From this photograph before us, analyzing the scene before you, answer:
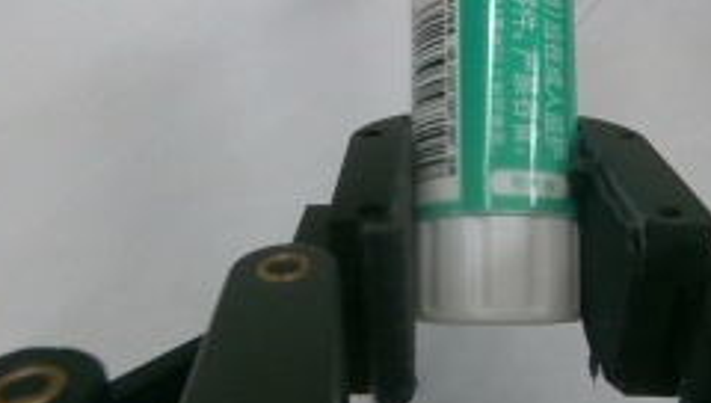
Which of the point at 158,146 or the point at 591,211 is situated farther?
the point at 158,146

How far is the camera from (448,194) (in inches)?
3.88

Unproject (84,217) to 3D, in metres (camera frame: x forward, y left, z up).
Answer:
(0.174, 0.068, -0.004)

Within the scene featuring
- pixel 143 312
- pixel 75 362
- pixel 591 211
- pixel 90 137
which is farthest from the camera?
pixel 90 137

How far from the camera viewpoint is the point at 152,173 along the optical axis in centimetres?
17.9

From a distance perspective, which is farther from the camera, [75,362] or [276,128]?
[276,128]

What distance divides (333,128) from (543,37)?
9.3 cm

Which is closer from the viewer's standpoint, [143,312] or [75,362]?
[75,362]

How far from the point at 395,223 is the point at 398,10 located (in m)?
0.136

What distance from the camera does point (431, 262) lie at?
10.0 centimetres

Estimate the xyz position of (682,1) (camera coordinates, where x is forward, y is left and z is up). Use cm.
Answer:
(20.6, -11.0, 6.8)

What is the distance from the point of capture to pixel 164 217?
0.571 feet

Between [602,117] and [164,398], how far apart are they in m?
0.155

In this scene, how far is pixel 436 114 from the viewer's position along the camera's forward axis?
10.2 centimetres

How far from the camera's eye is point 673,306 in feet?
0.252

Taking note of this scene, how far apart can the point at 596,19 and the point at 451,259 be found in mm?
140

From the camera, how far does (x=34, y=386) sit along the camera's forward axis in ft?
0.211

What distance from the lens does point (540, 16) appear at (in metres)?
0.099

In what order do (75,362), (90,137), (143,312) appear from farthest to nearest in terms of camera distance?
1. (90,137)
2. (143,312)
3. (75,362)

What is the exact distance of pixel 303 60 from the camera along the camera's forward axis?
0.639 ft

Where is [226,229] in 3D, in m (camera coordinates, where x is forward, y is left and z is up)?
(0.173, 0.032, -0.008)

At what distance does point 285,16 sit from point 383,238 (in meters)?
0.137

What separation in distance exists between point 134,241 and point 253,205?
0.099ft
